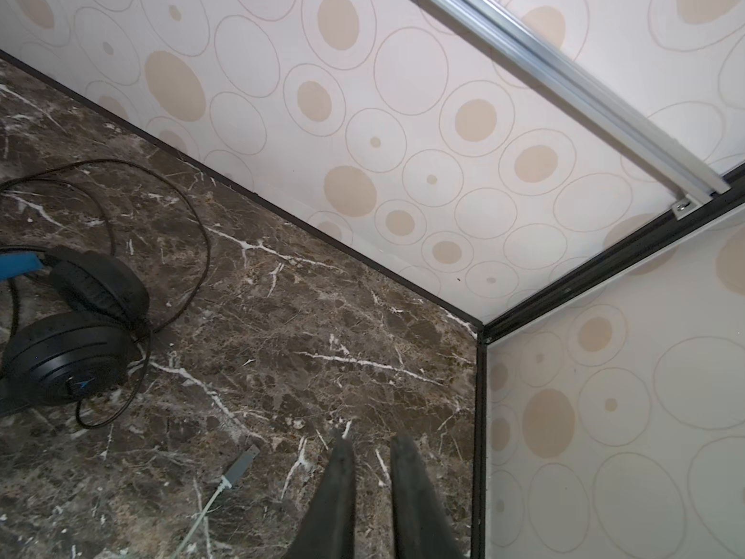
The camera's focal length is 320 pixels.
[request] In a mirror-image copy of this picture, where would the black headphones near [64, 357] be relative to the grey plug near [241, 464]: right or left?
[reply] Right
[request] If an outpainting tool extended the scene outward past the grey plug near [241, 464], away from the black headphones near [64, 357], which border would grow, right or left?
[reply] Right
